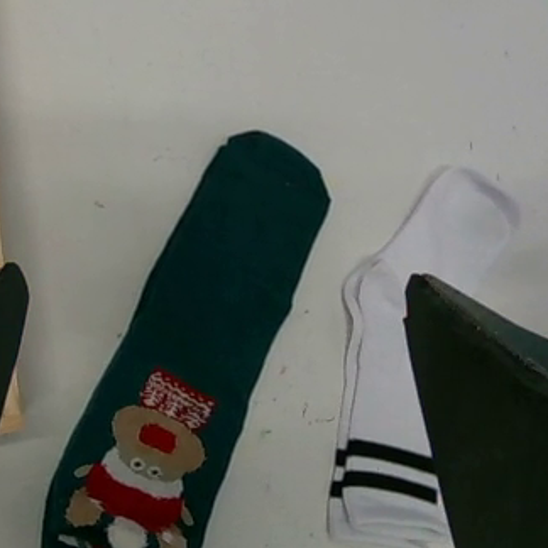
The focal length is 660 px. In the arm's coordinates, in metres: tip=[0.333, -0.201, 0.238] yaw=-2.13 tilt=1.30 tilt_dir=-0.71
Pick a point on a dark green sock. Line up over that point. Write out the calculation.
Dark green sock: pixel (146, 457)
Going straight down, the gripper lands at: (20, 387)
Offset right in the image ≈ 0.066 m
Offset up in the image ≈ -0.032 m
Image right, in the arm's axes = (cos(yaw), sin(yaw)) = (cos(-2.13), sin(-2.13)) = (-0.531, -0.848)
Image up, in the arm's axes = (-sin(yaw), cos(yaw)) = (0.848, -0.531)
Move = offset right × image right + offset up × image up = 0.066 × (-0.531, -0.848) + (-0.032) × (0.848, -0.531) = (-0.062, -0.039) m
Target = tip + move = (0.333, -0.201) + (-0.062, -0.039) = (0.271, -0.240) m
Length of the move = √((-0.062)² + (-0.039)²) = 0.073 m
Lined up already (within 0.02 m)? 0.073 ≥ 0.02, so no
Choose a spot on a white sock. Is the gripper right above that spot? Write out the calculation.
White sock: pixel (386, 508)
Going straight down, the gripper lands at: (20, 387)
Offset right in the image ≈ 0.226 m
Offset up in the image ≈ -0.058 m
Image right, in the arm's axes = (cos(yaw), sin(yaw)) = (cos(-2.13), sin(-2.13)) = (-0.531, -0.848)
Image up, in the arm's axes = (-sin(yaw), cos(yaw)) = (0.848, -0.531)
Move = offset right × image right + offset up × image up = 0.226 × (-0.531, -0.848) + (-0.058) × (0.848, -0.531) = (-0.169, -0.161) m
Target = tip + move = (0.333, -0.201) + (-0.169, -0.161) = (0.164, -0.362) m
Length of the move = √((-0.169)² + (-0.161)²) = 0.233 m
Lined up (within 0.02 m)? 0.233 ≥ 0.02, so no
